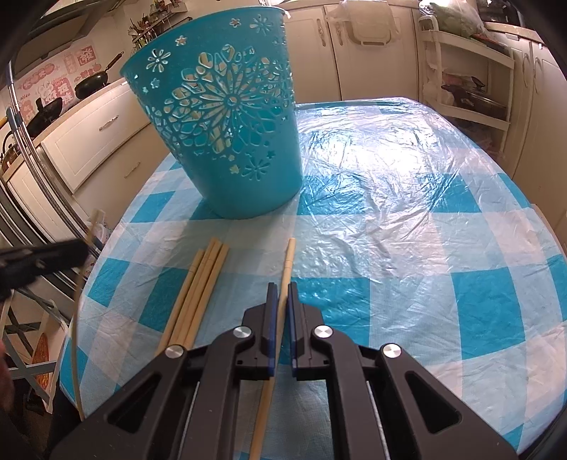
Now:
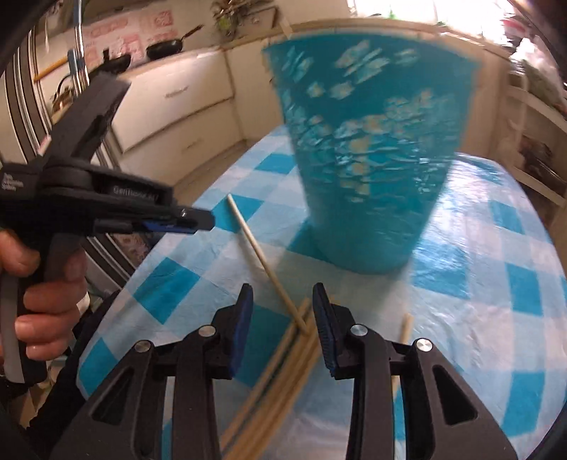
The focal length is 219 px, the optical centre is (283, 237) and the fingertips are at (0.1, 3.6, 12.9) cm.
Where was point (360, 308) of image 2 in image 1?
[243, 246]
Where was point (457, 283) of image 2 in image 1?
[351, 202]
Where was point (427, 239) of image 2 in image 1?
[314, 174]
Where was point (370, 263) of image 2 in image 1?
[253, 207]
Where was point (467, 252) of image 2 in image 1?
[362, 174]
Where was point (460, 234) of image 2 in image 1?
[354, 161]
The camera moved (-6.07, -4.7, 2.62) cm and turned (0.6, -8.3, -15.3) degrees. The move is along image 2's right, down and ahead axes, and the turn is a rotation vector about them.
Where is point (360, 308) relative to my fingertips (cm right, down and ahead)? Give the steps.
Match in image 1: (243, 246)
Lens distortion: too large to triangulate
Depth by eye ≈ 14.3 cm
Right of the camera ≈ 5.5 cm
Down from the camera ≈ 5.1 cm
From the fingertips = (right, down, depth) − fingertips = (5.5, 5.1, 14.3) − (0.1, 3.6, 12.9) = (5.4, 1.5, 1.4) cm
Would the fingertips close on that exact spot? no
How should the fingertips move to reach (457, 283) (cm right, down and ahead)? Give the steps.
Match in image 1: (351, 202)
Lens distortion: too large to triangulate
Depth by eye ≈ 13.6 cm
Right of the camera ≈ 14.6 cm
Down from the camera ≈ 3.8 cm
From the fingertips = (right, down, depth) − fingertips = (14.6, 3.8, 13.6) − (0.1, 3.6, 12.9) = (14.5, 0.2, 0.7) cm
Would the fingertips close on that exact spot? no
